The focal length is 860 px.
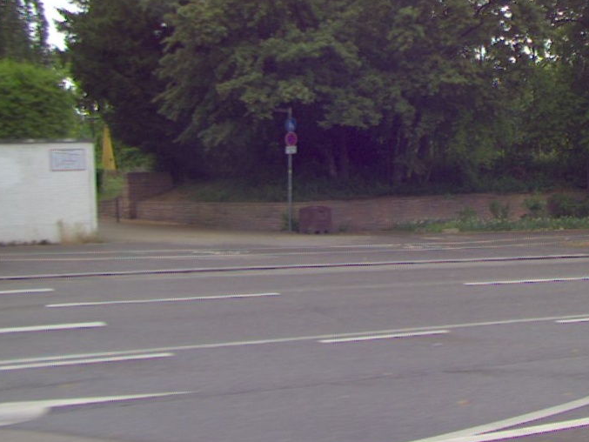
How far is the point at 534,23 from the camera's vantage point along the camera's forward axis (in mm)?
26847

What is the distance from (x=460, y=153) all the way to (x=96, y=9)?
1421 centimetres

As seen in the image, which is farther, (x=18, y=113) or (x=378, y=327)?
(x=18, y=113)

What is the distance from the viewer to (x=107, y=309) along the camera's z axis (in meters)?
9.60

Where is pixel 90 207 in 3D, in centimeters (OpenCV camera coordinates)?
(-481, -32, 2101)

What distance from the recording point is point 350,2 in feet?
88.5

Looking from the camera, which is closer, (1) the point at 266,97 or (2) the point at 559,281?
(2) the point at 559,281

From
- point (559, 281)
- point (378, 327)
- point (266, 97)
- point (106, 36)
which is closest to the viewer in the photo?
point (378, 327)

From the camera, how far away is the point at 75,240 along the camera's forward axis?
1873 centimetres

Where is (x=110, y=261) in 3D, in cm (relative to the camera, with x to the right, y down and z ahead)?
(-302, 63, 1467)

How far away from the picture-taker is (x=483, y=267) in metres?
14.0

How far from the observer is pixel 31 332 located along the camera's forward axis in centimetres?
811

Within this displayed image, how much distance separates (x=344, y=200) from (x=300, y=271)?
15.3 meters

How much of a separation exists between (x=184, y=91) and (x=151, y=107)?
385 cm

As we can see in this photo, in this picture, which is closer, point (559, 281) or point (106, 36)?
point (559, 281)

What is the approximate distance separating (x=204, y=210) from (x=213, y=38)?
253 inches

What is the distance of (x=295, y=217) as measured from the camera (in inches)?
1084

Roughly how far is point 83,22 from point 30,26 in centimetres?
741

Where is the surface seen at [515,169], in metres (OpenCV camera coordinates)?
(8.71, -1.96, 33.03)

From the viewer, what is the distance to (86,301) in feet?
33.6

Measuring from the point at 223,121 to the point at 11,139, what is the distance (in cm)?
888

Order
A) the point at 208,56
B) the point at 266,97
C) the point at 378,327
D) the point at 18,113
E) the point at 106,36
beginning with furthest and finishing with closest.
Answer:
the point at 106,36
the point at 208,56
the point at 266,97
the point at 18,113
the point at 378,327

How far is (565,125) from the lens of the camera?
32.6 m
